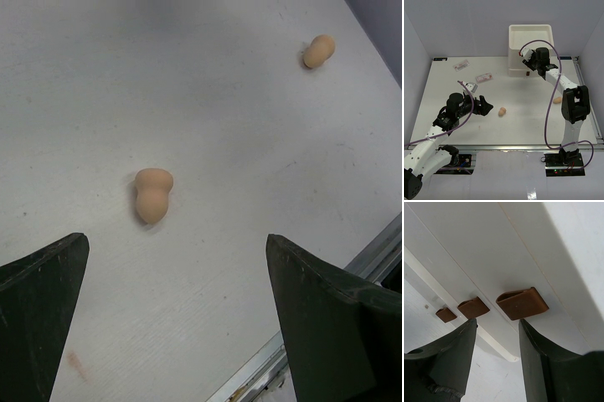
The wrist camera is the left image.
The z-distance from the camera to the peach egg-shaped sponge at <152, 193> is 0.321 m.
The z-distance from the camera to the surface at <35, 199> is 0.302 m.
The z-distance from the camera to the surface at <381, 143> is 0.555 m.
The z-distance from the camera to the surface at <117, 258> is 0.321 m.
The z-distance from the camera to the surface at <325, 173> is 0.479 m.
The z-distance from the camera to the surface at <304, 344> is 0.103 m.
Looking through the camera, the surface at <231, 28> is about 0.477 m away.
